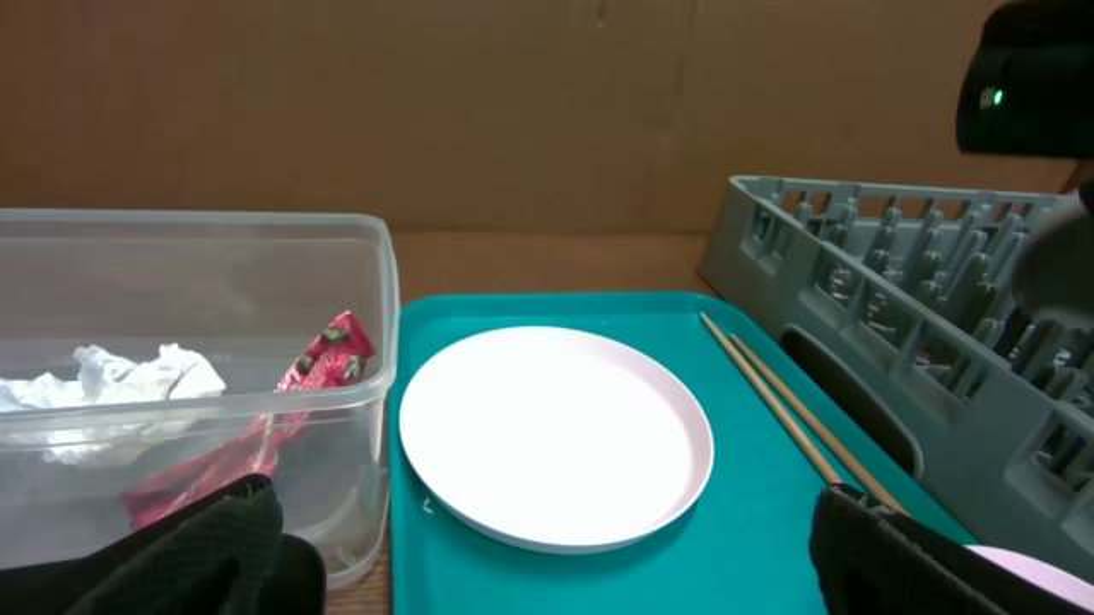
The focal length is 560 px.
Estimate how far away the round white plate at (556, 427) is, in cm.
32.4
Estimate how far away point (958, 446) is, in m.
0.317
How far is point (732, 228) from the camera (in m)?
0.543
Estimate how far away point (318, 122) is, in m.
0.531
